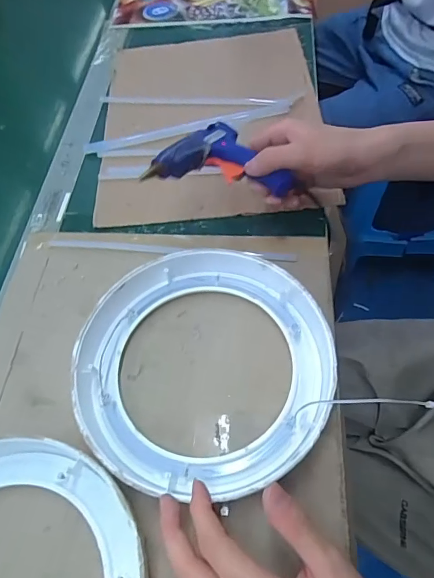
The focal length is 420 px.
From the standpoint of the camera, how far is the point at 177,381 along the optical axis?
1.238ft

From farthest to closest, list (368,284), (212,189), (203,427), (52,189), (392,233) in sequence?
(368,284) > (392,233) > (52,189) > (212,189) > (203,427)

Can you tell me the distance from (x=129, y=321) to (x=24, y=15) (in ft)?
3.213

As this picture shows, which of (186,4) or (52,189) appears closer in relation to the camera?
(52,189)

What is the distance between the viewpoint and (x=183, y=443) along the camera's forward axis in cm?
34.5

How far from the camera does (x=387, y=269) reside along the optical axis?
4.072 ft

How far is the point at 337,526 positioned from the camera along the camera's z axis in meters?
0.307

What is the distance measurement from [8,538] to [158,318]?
0.686 ft

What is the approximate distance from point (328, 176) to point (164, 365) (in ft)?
0.774

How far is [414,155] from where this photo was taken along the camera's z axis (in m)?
0.383

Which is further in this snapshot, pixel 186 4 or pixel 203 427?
pixel 186 4

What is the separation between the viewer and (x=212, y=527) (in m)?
0.260

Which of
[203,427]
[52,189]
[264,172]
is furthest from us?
[52,189]

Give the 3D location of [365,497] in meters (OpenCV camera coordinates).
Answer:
(0.163, 0.229, 0.460)

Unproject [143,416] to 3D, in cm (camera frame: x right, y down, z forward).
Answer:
(-6.3, 10.9, 35.8)

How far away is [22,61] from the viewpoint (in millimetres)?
1046

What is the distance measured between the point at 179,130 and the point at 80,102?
19.9 centimetres

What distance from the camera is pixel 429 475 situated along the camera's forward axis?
0.410 m

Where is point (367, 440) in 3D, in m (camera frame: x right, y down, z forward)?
(0.168, 0.169, 0.467)

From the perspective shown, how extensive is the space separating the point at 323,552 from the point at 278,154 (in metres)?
0.313

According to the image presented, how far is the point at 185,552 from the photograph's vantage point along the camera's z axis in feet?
0.850

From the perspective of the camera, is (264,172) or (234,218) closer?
(264,172)

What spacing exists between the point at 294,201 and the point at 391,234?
0.805 metres
